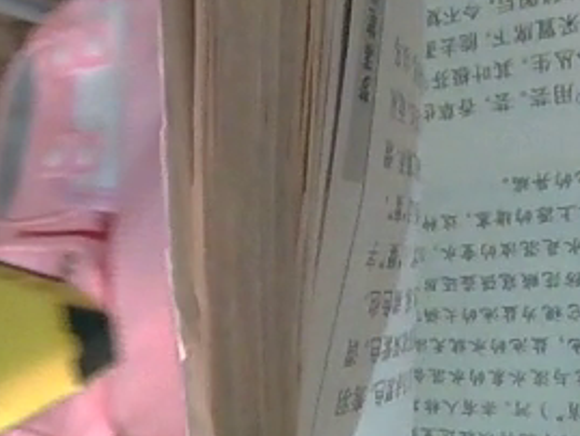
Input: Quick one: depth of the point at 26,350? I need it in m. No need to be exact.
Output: 0.23 m
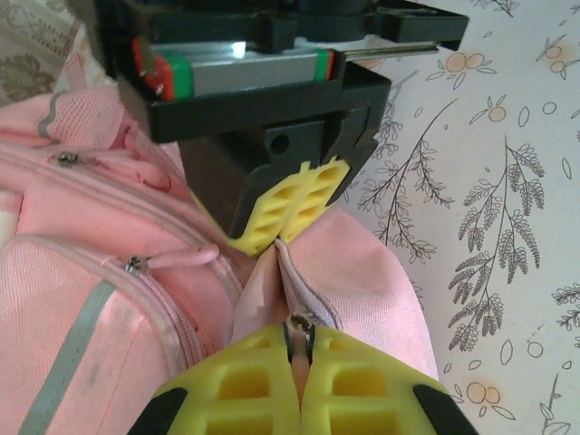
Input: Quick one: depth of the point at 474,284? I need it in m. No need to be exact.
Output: 0.17 m
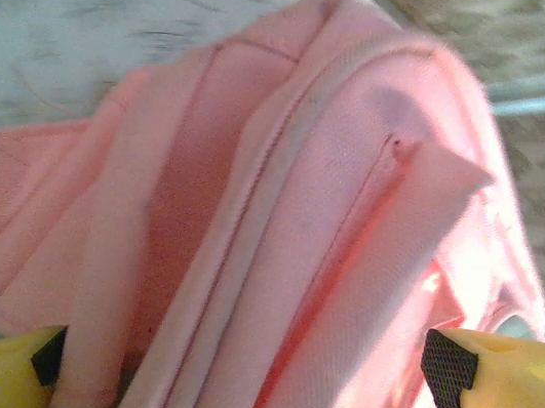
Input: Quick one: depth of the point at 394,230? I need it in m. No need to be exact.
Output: 0.10 m
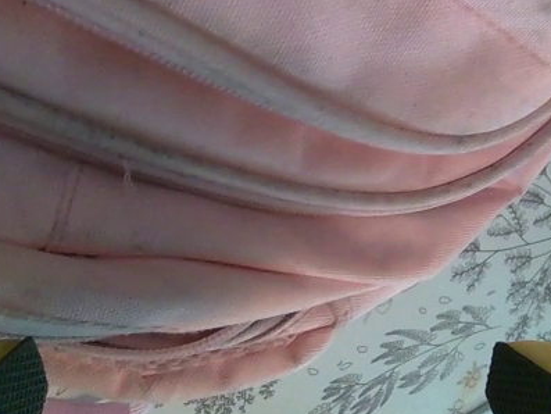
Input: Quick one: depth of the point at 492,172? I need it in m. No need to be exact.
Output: 0.13 m
